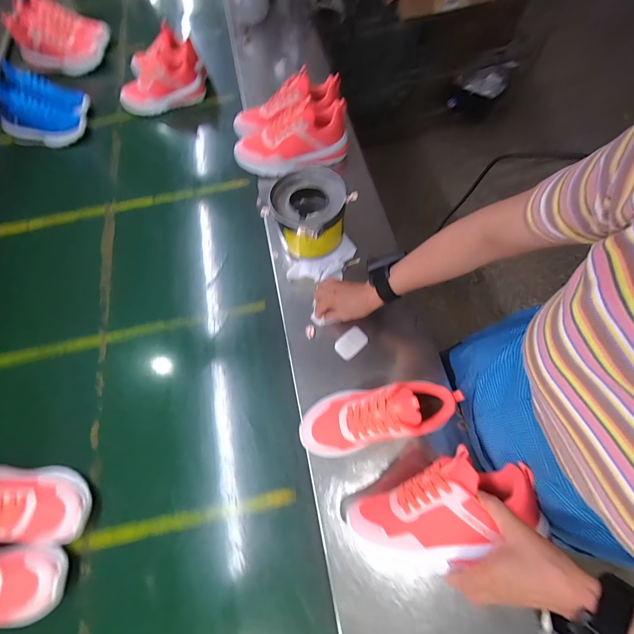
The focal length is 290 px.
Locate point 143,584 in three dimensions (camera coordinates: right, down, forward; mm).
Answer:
(-268, 414, 450)

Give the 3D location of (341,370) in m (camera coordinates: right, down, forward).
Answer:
(0.045, 0.098, 0.533)

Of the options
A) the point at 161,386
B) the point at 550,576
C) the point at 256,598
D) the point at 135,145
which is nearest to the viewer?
the point at 550,576

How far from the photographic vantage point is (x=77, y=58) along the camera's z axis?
0.895 metres

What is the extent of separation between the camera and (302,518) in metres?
0.472

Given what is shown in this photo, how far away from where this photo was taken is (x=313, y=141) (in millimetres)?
655

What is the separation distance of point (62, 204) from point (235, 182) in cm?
54.1

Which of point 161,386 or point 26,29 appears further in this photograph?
point 26,29

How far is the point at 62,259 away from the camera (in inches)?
34.05

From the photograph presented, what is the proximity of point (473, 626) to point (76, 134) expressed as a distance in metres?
1.333

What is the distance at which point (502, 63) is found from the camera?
1.448 m

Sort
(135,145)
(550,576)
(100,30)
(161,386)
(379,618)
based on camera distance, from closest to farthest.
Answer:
(550,576), (379,618), (161,386), (135,145), (100,30)

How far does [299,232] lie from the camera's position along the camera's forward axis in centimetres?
51.4

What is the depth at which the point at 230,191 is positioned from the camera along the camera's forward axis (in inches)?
28.47

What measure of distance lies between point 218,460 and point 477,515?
1.313 ft

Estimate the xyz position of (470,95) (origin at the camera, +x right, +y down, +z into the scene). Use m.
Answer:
(0.810, -1.163, 1.531)

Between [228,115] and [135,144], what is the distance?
11.14 inches

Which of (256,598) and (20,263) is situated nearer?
(256,598)

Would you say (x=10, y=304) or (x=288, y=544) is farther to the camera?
(x=10, y=304)

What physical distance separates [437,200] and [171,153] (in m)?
1.342

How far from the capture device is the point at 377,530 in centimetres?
37.7

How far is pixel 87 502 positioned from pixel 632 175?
2.475 feet

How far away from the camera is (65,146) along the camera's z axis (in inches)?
32.04
